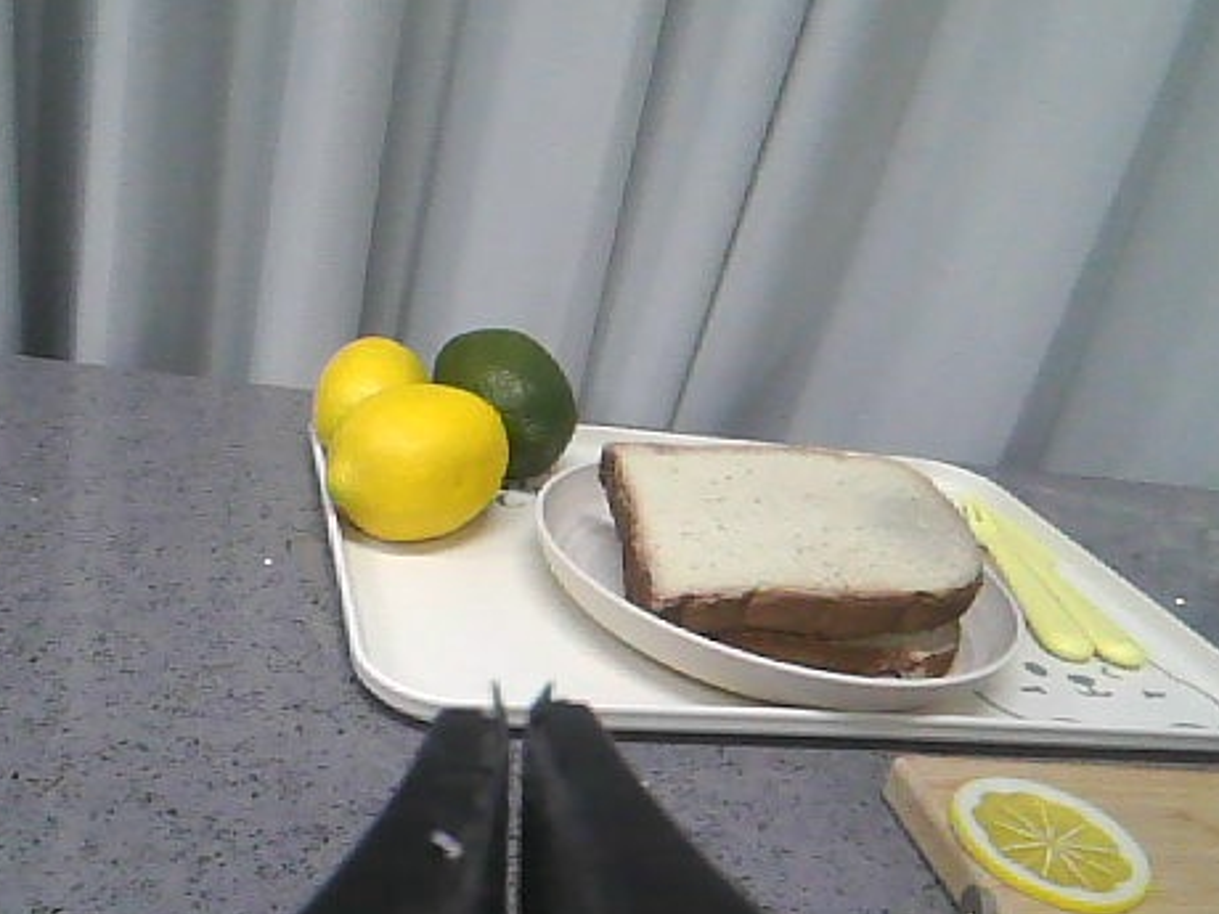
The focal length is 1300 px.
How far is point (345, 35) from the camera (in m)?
0.632
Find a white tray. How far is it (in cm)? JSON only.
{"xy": [459, 618], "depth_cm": 48.6}
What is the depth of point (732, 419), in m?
0.775
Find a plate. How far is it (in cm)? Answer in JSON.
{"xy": [812, 690], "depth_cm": 44.0}
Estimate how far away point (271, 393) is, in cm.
67.6
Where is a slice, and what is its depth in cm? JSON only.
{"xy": [1042, 838], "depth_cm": 38.9}
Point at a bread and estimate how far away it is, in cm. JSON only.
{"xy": [748, 539], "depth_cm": 48.5}
